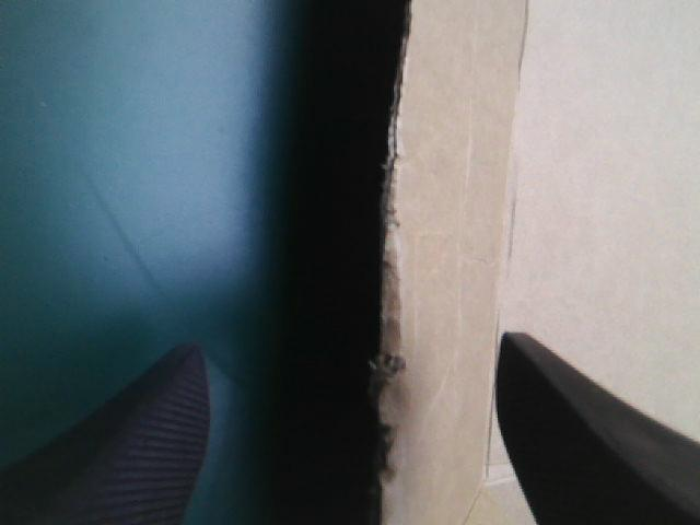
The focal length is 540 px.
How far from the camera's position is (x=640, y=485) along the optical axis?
0.066m

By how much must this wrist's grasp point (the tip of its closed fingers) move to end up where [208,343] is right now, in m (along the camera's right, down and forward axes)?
(-0.041, 0.000, 0.036)

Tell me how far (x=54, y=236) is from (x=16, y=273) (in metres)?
0.012

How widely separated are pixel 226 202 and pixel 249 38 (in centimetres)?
4.8

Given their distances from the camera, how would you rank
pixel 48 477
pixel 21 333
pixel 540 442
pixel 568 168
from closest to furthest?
pixel 48 477, pixel 540 442, pixel 21 333, pixel 568 168

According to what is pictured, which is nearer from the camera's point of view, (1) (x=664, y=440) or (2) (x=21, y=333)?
(1) (x=664, y=440)

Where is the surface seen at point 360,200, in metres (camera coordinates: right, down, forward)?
(0.005, -0.011, 0.176)

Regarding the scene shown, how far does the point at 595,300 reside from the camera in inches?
9.57

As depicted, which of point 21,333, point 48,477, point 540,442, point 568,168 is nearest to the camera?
point 48,477

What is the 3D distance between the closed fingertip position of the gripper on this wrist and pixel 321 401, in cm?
5.9

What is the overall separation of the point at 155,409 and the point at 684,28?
287 millimetres

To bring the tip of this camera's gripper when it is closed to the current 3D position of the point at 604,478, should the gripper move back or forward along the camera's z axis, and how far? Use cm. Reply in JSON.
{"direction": "back", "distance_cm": 4.5}

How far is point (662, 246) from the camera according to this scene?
266 mm

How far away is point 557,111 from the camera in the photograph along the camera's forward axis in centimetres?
22.3

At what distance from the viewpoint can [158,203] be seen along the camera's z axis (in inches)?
5.78

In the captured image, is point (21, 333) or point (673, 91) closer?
point (21, 333)

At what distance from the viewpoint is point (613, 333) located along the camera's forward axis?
25.0 centimetres

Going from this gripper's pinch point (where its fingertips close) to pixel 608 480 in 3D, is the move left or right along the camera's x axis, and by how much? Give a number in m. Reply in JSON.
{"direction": "right", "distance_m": 0.034}

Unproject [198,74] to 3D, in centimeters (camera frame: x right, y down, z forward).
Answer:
(-4.1, -4.4, 15.0)

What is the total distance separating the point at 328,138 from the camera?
170 mm

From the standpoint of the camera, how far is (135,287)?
146 mm

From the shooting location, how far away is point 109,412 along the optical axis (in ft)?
0.287

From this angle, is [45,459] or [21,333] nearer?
[45,459]

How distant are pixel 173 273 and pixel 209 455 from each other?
0.055 m

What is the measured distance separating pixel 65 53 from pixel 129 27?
1.7cm

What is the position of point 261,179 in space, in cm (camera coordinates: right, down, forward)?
(-2.5, -1.7, 16.1)

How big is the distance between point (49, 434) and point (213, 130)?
0.089m
